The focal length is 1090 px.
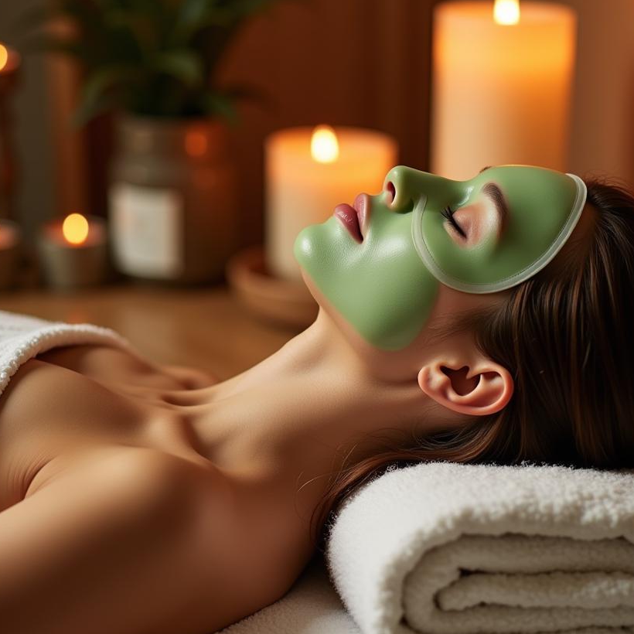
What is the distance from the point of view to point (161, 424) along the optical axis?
2.77 ft

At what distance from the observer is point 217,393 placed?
3.10 ft

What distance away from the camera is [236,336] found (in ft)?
4.64

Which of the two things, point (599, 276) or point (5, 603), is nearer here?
point (5, 603)

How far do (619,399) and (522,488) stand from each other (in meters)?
0.12

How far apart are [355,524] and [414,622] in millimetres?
88

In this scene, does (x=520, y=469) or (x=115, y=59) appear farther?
(x=115, y=59)

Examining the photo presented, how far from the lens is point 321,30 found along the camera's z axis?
186 cm

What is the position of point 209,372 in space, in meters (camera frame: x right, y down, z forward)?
(-0.13, 0.06, 1.28)

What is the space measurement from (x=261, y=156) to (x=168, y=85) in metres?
0.39

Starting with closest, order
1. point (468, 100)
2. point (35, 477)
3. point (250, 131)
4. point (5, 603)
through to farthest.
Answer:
1. point (5, 603)
2. point (35, 477)
3. point (468, 100)
4. point (250, 131)

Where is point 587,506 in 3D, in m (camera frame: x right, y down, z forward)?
(0.17, 0.12, 0.70)

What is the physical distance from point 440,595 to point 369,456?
18 centimetres

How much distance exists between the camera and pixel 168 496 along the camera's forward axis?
28.0 inches

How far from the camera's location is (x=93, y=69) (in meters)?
1.56

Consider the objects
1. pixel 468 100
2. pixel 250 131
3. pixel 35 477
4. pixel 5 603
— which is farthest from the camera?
pixel 250 131

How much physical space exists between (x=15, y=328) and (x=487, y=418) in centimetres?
44

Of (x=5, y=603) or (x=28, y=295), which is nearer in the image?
(x=5, y=603)

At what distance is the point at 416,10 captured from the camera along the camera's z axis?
1.79 meters

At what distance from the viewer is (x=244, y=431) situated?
0.84 meters

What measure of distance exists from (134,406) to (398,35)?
44.1 inches

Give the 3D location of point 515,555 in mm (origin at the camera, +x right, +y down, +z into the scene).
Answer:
(125, 151, 693)

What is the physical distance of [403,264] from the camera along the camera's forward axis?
83 cm
